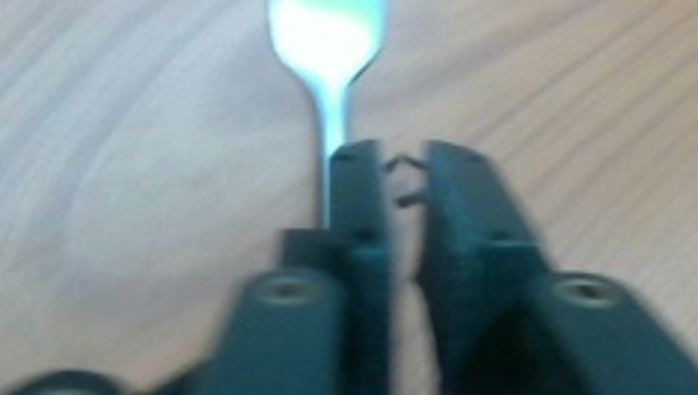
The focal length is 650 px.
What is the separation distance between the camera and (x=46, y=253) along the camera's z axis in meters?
0.118

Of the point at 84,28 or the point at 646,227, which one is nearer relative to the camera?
the point at 84,28

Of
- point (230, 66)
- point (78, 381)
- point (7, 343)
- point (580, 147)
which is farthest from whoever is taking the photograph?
point (580, 147)

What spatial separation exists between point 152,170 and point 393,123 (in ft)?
0.168

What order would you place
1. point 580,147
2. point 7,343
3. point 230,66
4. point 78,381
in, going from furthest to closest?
point 580,147 > point 230,66 > point 7,343 > point 78,381

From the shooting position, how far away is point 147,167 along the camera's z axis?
0.412 ft

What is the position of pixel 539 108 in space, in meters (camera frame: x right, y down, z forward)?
(0.045, -0.021, 0.153)

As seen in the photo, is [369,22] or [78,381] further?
[369,22]

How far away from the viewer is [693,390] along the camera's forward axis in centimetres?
6.1

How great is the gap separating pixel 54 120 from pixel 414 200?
70 mm

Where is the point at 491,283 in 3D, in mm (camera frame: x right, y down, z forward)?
(18, 11, 82)

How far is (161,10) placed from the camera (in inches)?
5.18

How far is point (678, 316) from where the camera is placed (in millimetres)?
155

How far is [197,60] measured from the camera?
13.2cm

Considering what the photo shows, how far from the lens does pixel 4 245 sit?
0.116 meters

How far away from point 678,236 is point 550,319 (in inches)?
4.07

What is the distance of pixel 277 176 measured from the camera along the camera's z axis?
132 millimetres

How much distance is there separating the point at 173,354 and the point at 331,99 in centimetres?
6.1

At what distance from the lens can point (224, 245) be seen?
0.417 ft

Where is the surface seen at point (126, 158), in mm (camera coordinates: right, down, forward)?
(-42, -7, 125)

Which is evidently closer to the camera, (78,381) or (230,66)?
(78,381)

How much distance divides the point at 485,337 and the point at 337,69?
74 millimetres
